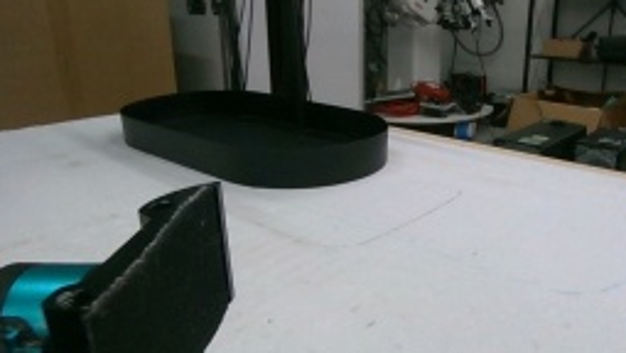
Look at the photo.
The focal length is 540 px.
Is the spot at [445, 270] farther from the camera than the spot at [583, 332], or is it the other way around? The spot at [445, 270] is deeper.
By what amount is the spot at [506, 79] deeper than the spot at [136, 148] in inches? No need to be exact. That's about 114 inches.
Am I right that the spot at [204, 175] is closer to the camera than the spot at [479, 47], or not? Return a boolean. True
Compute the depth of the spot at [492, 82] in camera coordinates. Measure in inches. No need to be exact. I'd estimate 137 inches.
